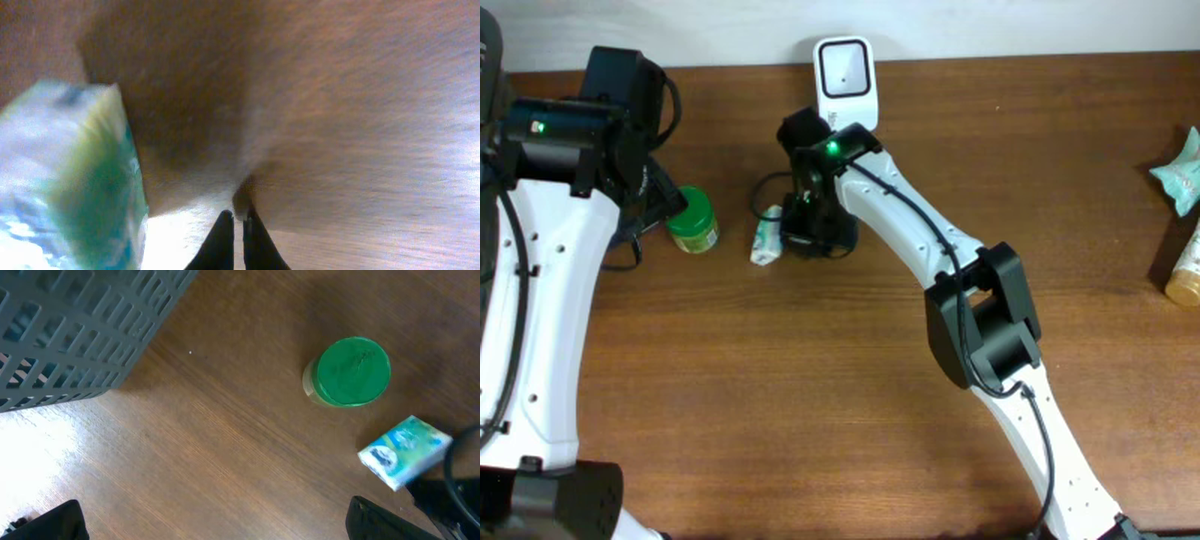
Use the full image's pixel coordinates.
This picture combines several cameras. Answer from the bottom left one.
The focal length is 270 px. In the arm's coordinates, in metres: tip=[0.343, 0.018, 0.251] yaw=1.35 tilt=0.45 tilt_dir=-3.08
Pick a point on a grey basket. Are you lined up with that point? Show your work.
Grey basket: pixel (51, 337)
Going straight down, the gripper lands at: (244, 440)
Gap right in the image ≈ -0.127 m
Gap up in the image ≈ 0.088 m
Image right, in the arm's axes = (cos(yaw), sin(yaw)) = (cos(1.35), sin(1.35)) = (0.219, 0.976)
Image up, in the arm's axes = (-sin(yaw), cos(yaw)) = (-0.976, 0.219)
Move = gap right · image right + gap up · image up = -0.127 · (0.219, 0.976) + 0.088 · (-0.976, 0.219) = (-0.114, -0.105) m
Target = tip + move = (0.343, 0.018) + (-0.114, -0.105) = (0.229, -0.087) m
Distance to move = √((-0.114)² + (-0.105)²) = 0.155 m
Lined up (within 0.02 m)? 0.155 ≥ 0.02, so no
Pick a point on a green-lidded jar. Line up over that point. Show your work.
Green-lidded jar: pixel (352, 370)
Going straight down, the gripper lands at: (244, 440)
Gap right in the image ≈ 0.105 m
Gap up in the image ≈ 0.077 m
Image right, in the arm's axes = (cos(yaw), sin(yaw)) = (cos(1.35), sin(1.35)) = (0.219, 0.976)
Image up, in the arm's axes = (-sin(yaw), cos(yaw)) = (-0.976, 0.219)
Move = gap right · image right + gap up · image up = 0.105 · (0.219, 0.976) + 0.077 · (-0.976, 0.219) = (-0.052, 0.119) m
Target = tip + move = (0.343, 0.018) + (-0.052, 0.119) = (0.291, 0.137) m
Distance to move = √((-0.052)² + 0.119²) = 0.130 m
Already lined up (within 0.02 m)? 0.130 ≥ 0.02, so no
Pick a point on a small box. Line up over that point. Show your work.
Small box: pixel (405, 451)
Going straight down, the gripper lands at: (244, 440)
Gap right in the image ≈ 0.176 m
Gap up in the image ≈ -0.004 m
Image right, in the arm's axes = (cos(yaw), sin(yaw)) = (cos(1.35), sin(1.35)) = (0.219, 0.976)
Image up, in the arm's axes = (-sin(yaw), cos(yaw)) = (-0.976, 0.219)
Move = gap right · image right + gap up · image up = 0.176 · (0.219, 0.976) + (-0.004) · (-0.976, 0.219) = (0.042, 0.171) m
Target = tip + move = (0.343, 0.018) + (0.042, 0.171) = (0.385, 0.189) m
Distance to move = √(0.042² + 0.171²) = 0.176 m
Already lined up (within 0.02 m)? 0.176 ≥ 0.02, so no
